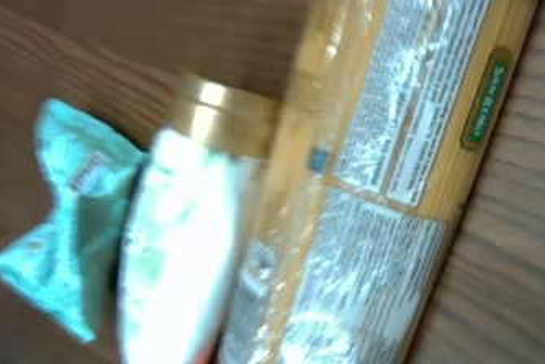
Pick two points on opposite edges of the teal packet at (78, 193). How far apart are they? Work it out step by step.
Physical size ~ 12.2 cm
Edges: (39, 308), (102, 124)
Size in pixels = sqrt((102 - 39)**2 + (308 - 124)**2) = 194 px
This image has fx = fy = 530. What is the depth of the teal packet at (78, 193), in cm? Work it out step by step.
Distance = focal length * physical size / size in pixels = 530 * 12.2 / 194 = 33.3 cm
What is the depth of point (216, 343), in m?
0.26
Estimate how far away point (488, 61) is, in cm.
17.0
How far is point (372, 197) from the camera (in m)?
0.18
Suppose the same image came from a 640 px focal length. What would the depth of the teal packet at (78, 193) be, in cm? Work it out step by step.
Distance = focal length * physical size / size in pixels = 640 * 12.2 / 194 = 40.2 cm
